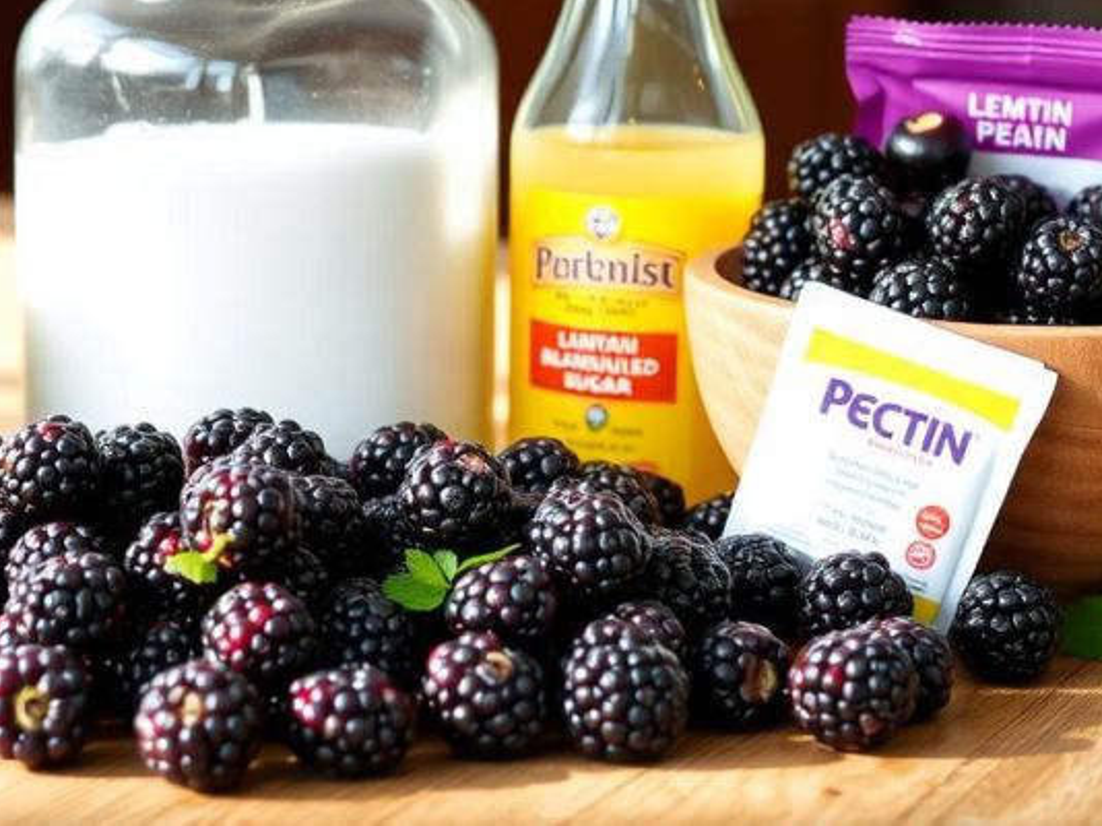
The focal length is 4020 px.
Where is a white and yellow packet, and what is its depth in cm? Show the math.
Pixel: (888, 442)
Edge pixels: (779, 370), (995, 515)
Size in pixels = sqrt((995 - 779)^2 + (515 - 370)^2) = 260 px
True size ≈ 6.8 cm
Depth = focal length * true size / size in pixels = 4020 * 6.8 / 260 = 105.1 cm
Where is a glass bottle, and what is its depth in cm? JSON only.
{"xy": [628, 135], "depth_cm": 120.9}
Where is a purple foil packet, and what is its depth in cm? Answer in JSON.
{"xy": [1041, 98], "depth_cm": 112.6}
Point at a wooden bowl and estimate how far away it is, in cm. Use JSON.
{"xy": [1098, 420], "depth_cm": 105.4}
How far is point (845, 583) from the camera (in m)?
1.029
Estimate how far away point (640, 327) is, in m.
1.160
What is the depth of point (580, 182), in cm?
118.3
